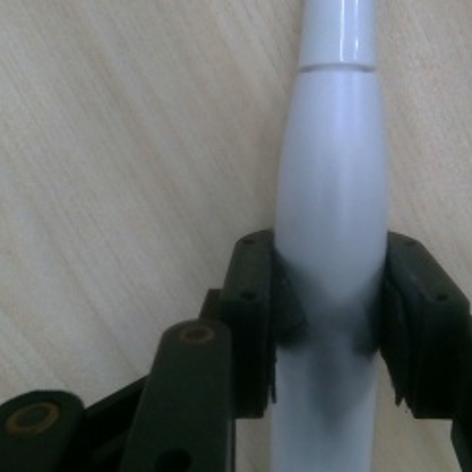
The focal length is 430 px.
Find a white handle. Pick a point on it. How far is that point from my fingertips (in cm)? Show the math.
Where the fingertips would meet: pixel (318, 260), depth ≈ 11.2 cm
White handle: pixel (331, 197), depth ≈ 8.1 cm
Ahead = object depth - fingertip depth = 8.1 - 11.2 = -3.1 cm
Right of the fingertips ≈ 0.0 cm
Down from the fingertips ≈ -1.4 cm
Distance = √(ahead² + right² + down²) = √((-3.1)² + 0.0² + (-1.4)²) = 3.4 cm
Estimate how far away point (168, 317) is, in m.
0.122
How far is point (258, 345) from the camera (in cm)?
7.3
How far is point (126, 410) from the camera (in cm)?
6.6
